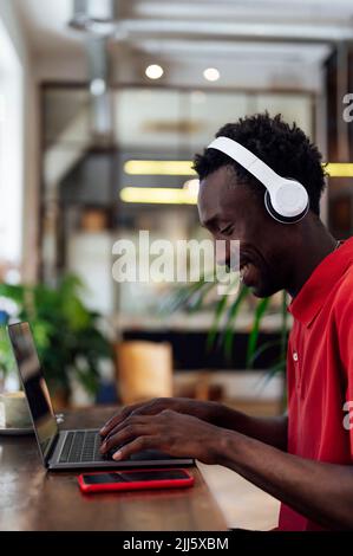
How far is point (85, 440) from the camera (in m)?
1.090
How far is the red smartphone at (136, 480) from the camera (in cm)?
89.3
